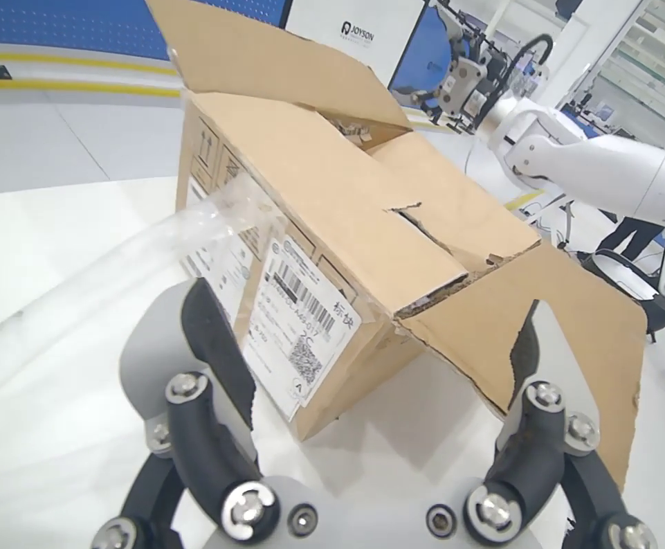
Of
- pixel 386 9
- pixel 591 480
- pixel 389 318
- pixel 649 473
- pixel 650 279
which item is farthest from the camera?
pixel 386 9

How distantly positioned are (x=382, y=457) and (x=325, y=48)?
45.6 cm

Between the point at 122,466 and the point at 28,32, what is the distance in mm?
2076

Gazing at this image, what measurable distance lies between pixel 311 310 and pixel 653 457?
2.168 meters

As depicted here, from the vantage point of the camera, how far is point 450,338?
0.166 meters

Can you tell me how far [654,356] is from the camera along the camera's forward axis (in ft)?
6.704

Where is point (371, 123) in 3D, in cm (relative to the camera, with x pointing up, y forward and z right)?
(17.3, 38.1, 4.5)

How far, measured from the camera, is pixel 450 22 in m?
0.425

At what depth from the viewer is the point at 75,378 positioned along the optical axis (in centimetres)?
24.5

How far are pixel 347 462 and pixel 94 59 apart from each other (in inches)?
88.90

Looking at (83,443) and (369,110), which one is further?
(369,110)

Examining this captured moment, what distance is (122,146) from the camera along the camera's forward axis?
145.6 centimetres

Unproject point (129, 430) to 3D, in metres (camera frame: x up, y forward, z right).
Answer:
(-0.108, 0.233, -0.140)

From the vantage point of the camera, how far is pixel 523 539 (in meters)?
0.053

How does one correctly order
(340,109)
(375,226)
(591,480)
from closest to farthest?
(591,480) < (375,226) < (340,109)

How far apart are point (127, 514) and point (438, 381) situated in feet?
1.074

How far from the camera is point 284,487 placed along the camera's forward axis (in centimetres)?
6.4

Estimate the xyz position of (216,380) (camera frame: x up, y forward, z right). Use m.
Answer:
(-0.027, 0.085, -0.029)

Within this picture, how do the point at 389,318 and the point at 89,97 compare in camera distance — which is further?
the point at 89,97

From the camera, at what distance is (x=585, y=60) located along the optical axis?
191.10 inches

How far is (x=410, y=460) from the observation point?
27.9cm

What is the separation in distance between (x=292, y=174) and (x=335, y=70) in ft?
0.789

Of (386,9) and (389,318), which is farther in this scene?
(386,9)
